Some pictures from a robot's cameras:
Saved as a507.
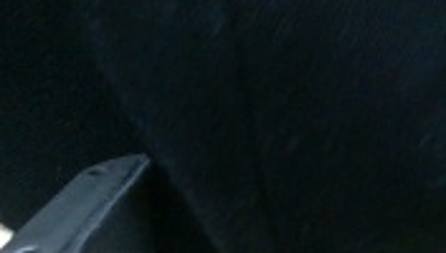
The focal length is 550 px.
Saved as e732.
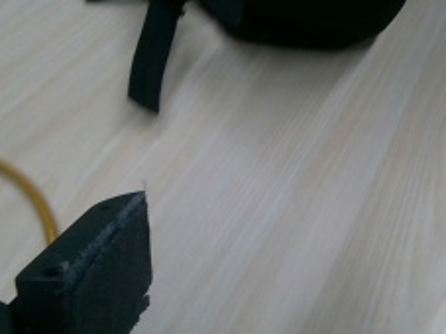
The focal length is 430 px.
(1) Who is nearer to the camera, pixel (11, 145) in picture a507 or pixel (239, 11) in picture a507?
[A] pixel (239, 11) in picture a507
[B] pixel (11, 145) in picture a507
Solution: [A] pixel (239, 11) in picture a507
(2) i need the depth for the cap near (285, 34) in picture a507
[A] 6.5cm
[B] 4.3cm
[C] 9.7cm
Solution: [C] 9.7cm
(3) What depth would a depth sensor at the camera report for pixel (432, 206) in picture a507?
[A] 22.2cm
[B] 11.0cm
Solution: [B] 11.0cm
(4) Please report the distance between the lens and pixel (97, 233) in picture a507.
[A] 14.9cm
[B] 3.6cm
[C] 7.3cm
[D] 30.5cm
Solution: [C] 7.3cm
